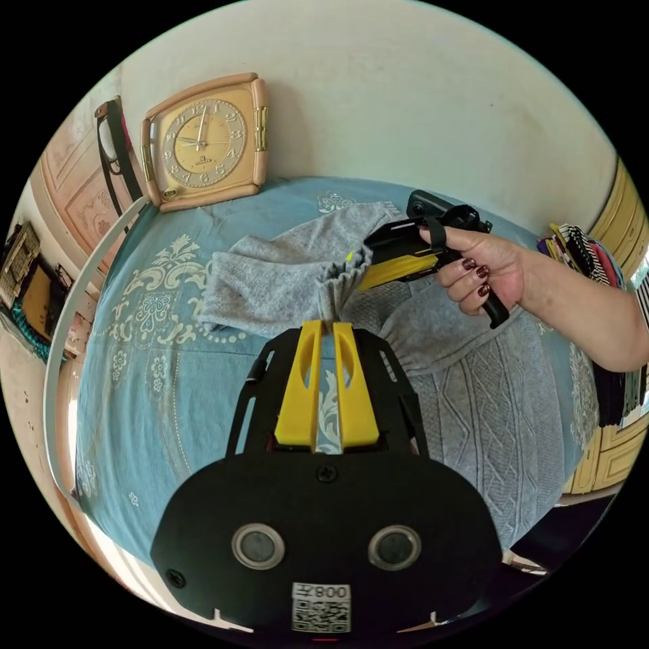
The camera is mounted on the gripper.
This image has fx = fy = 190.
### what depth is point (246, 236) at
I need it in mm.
295 mm.

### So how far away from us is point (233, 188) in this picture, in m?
0.376 m.

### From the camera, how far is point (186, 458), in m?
0.165 m.

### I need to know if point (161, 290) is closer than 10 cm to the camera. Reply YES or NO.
NO.

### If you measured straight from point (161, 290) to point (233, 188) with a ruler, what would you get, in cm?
31.9 cm.

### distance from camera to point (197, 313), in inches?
10.0 in.

